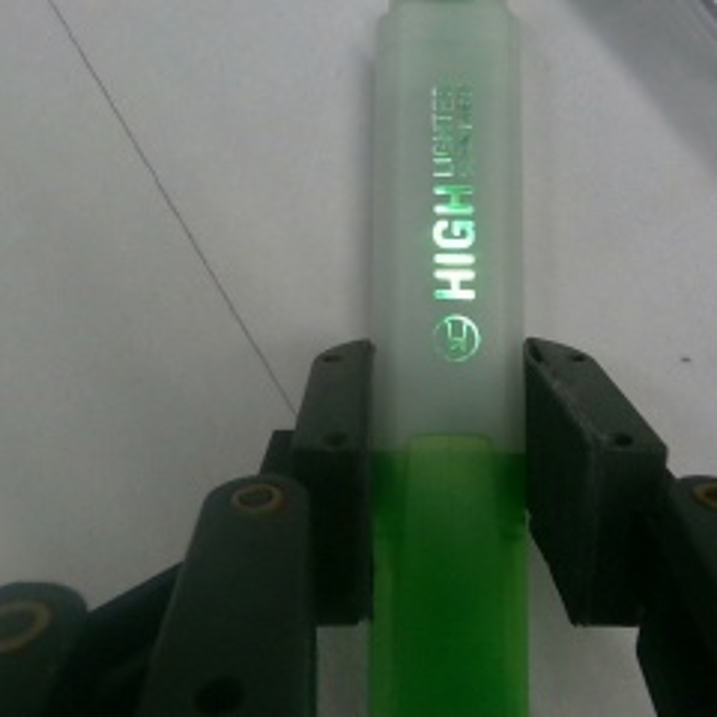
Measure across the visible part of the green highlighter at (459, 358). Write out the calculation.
True span ≈ 1.8 cm
Edge pixels: (377, 358), (518, 358)
Span in pixels = 518 − 377 = 141 px
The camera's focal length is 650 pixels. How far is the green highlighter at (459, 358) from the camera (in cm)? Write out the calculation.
Depth = focal length × true span / span in pixels = 650 × 1.8 / 141 = 8.3 cm
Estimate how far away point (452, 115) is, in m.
0.090
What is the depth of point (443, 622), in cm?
7.6
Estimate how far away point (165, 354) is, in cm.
11.3
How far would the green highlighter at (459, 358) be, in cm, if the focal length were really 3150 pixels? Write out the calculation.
Depth = focal length × true span / span in pixels = 3150 × 1.8 / 141 = 40.2 cm
